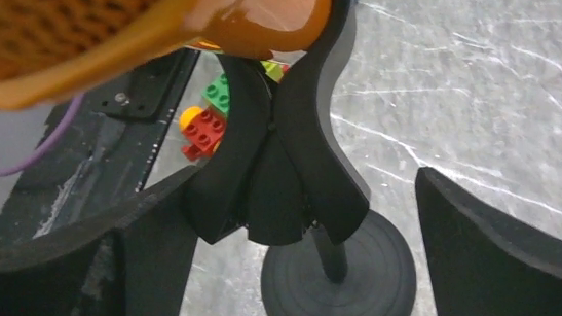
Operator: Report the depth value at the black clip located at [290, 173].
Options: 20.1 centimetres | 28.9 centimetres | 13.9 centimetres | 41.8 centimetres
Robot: 13.9 centimetres
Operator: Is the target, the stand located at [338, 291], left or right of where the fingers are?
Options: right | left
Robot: right
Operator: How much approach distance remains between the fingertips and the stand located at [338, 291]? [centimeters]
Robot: 2.7 centimetres
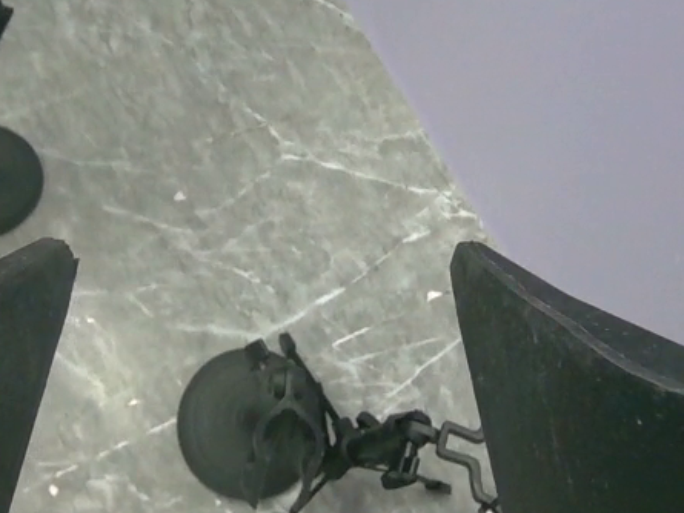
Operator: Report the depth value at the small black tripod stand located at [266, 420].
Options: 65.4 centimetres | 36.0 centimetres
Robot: 36.0 centimetres
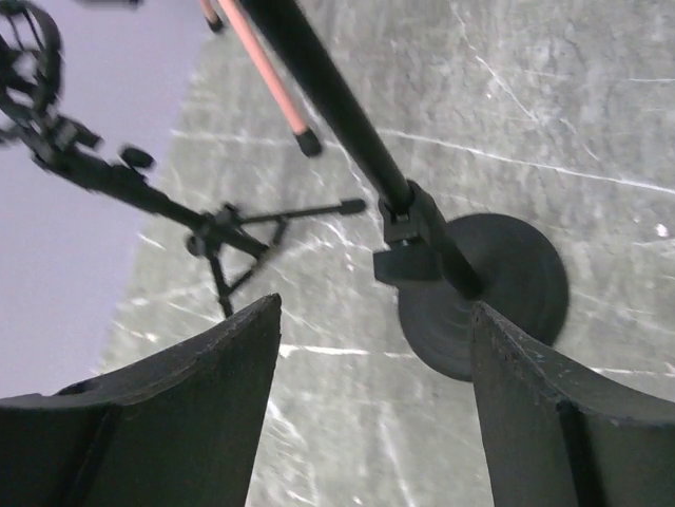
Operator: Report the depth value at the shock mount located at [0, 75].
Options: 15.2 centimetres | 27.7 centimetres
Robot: 27.7 centimetres
